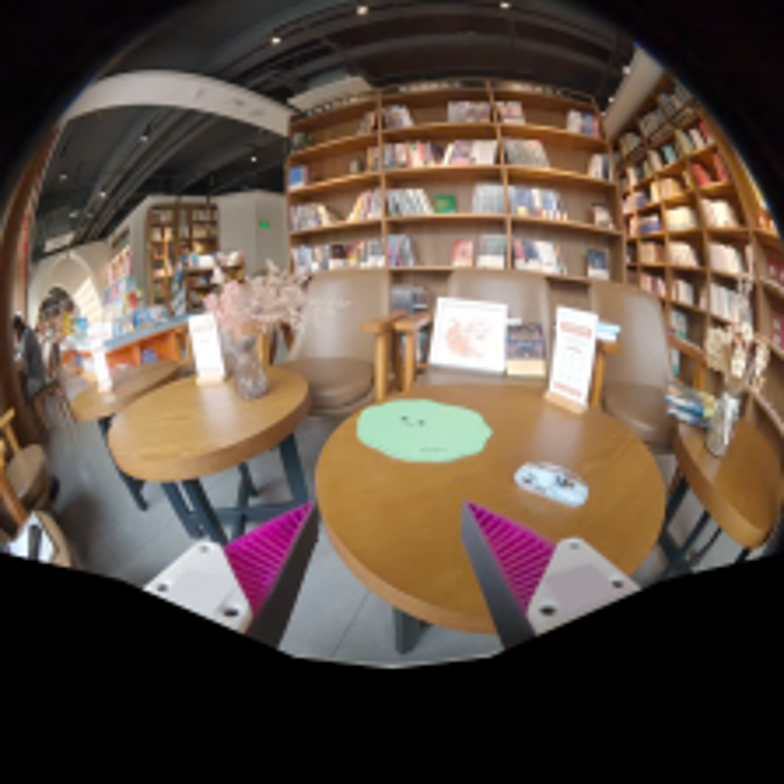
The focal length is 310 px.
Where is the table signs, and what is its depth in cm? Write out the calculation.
Location: (470, 337)
Edge pixels: (431, 331), (504, 339)
Size in the image = √((504 − 431)² + (339 − 331)²) = 73 px
Actual size ≈ 30.0 cm
Distance = focal length × actual size / size in the image = 310 × 30.0 / 73 = 127.4 cm
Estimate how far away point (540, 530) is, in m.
0.320
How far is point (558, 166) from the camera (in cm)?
157.2
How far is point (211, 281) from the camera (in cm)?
467.2
